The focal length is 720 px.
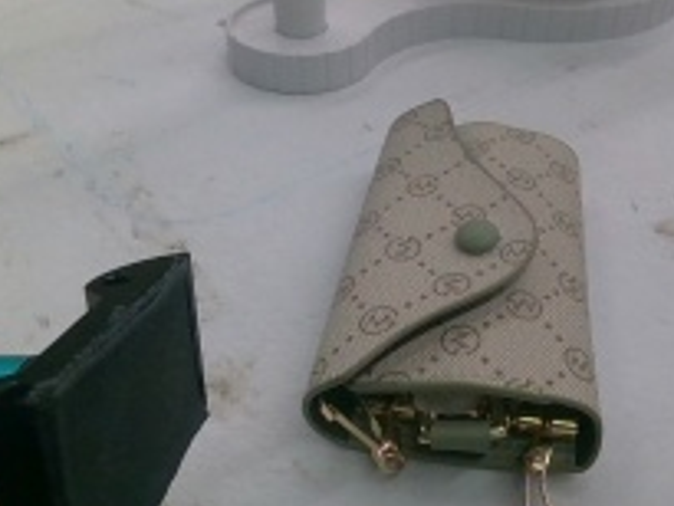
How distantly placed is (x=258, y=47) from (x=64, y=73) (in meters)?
0.078

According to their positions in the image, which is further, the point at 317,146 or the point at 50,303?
the point at 317,146

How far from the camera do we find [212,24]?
322 millimetres

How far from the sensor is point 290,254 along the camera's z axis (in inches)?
8.38

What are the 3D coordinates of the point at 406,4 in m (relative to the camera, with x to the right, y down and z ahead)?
(0.030, -0.104, 0.302)

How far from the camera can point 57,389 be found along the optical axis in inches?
2.76

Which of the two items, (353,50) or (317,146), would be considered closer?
(317,146)

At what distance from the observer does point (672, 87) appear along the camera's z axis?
278 millimetres

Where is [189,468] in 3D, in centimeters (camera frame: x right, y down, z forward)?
(-3.3, 4.9, 16.3)

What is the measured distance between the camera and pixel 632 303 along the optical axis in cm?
19.3

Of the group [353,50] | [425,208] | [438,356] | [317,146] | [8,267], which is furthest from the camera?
[353,50]

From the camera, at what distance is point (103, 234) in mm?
222

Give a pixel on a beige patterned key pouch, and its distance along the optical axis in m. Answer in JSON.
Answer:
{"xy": [461, 300], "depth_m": 0.154}

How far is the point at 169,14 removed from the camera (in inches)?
12.98

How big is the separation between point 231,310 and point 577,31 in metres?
0.203

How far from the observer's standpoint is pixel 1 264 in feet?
0.701

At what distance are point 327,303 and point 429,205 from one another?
0.132 feet

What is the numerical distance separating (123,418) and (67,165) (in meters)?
0.184
